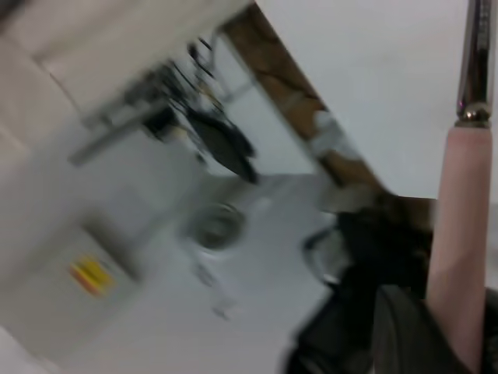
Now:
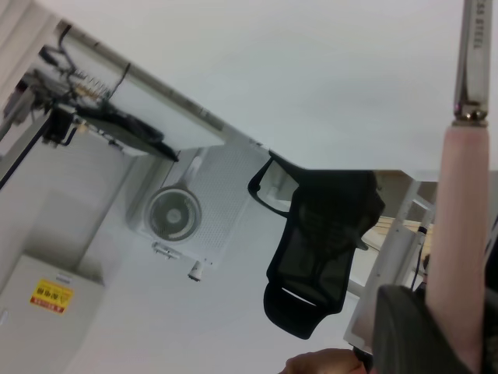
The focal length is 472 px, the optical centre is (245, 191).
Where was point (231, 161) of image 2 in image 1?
[292, 214]
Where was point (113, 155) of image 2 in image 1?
[191, 170]
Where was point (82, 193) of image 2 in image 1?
[151, 194]
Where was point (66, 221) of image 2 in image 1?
[128, 213]
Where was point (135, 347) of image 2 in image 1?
[139, 354]
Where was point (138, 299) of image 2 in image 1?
[160, 310]
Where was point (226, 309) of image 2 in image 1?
[235, 354]
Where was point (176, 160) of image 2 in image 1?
[255, 181]
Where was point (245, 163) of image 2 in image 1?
[305, 221]
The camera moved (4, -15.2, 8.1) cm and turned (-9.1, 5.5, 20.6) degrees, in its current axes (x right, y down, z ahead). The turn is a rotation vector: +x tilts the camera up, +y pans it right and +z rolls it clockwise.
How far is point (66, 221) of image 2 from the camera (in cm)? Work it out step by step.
Same point in image 1: (128, 213)
Lens distortion: small
With the camera's turn undone = (128, 213) rotated by (9.1, -5.5, -20.6) degrees = (82, 188)
Disparity in y = 188 - 221 = -33 px
Pixels from centre = 188 - 191 = -3 px
Depth = (focal length · move down - pixels from centre · move ahead) / disparity = (472 · (-15.2) - (-3) · 8.1) / (-33) = (-7174.4 - (-24.3)) / (-33) = -7150.1 / (-33) = 216.7 cm
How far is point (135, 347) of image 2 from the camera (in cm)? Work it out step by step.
Same point in image 1: (139, 354)
Lens distortion: small
With the camera's turn undone = (139, 354) rotated by (9.1, -5.5, -20.6) degrees = (147, 311)
Disparity in y = 311 - 347 = -36 px
Pixels from centre = 311 - 191 = 120 px
Depth = (focal length · move down - pixels from centre · move ahead) / disparity = (472 · (-15.2) - 120 · 8.1) / (-36) = (-7174.4 - 972) / (-36) = -8146.4 / (-36) = 226.3 cm
